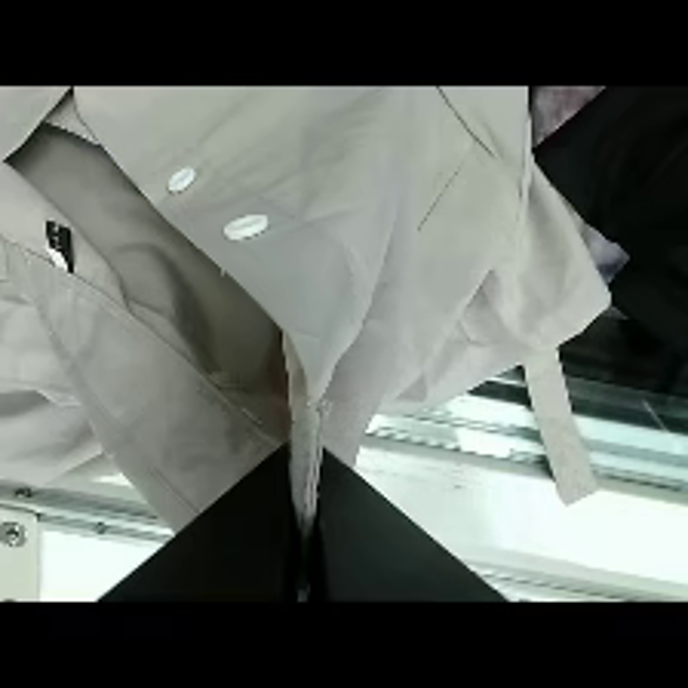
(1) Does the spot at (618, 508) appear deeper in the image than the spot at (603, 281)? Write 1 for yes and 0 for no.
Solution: 1
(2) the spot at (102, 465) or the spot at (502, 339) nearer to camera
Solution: spot at (502, 339)
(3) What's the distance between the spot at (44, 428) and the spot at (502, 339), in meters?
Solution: 0.282
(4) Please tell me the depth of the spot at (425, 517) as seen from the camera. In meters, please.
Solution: 0.472
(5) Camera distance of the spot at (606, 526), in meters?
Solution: 0.466
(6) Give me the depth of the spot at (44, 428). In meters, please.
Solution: 0.436
